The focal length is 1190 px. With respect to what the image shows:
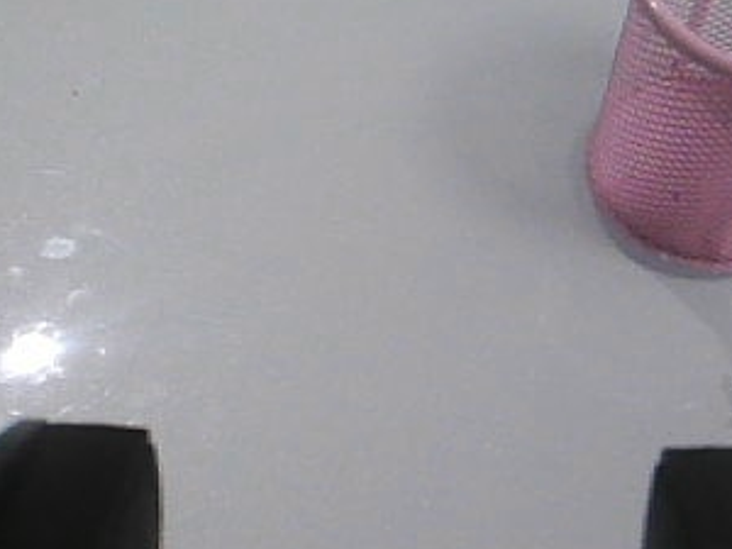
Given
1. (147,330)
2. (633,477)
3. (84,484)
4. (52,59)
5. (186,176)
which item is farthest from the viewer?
(52,59)

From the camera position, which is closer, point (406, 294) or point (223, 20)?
point (406, 294)

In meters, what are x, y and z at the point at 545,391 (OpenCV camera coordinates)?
(0.055, 0.036, 0.368)

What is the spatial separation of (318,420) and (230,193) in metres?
0.090

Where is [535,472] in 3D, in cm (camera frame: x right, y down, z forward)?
(5.0, 5.9, 35.5)

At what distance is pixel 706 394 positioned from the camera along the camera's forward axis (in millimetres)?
367

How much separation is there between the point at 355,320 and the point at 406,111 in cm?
8.7

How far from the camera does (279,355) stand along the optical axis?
0.376m

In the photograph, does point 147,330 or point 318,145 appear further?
point 318,145

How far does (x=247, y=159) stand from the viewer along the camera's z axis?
0.415m

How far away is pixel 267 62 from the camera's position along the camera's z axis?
0.438 meters

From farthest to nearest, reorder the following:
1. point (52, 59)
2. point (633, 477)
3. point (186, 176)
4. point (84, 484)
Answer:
1. point (52, 59)
2. point (186, 176)
3. point (633, 477)
4. point (84, 484)

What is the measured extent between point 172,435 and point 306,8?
0.176 m

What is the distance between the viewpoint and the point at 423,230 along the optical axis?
1.309ft

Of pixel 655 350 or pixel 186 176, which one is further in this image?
pixel 186 176

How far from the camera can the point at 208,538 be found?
0.346 meters

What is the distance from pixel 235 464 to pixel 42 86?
0.163 m

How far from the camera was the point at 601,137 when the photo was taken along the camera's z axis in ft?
1.288

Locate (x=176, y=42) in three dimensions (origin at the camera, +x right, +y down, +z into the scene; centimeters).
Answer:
(-7.0, -8.5, 44.2)

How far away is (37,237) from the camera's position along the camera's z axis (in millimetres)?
399

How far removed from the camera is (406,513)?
349mm

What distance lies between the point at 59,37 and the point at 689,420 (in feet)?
0.858

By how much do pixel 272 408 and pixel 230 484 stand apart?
0.086 feet
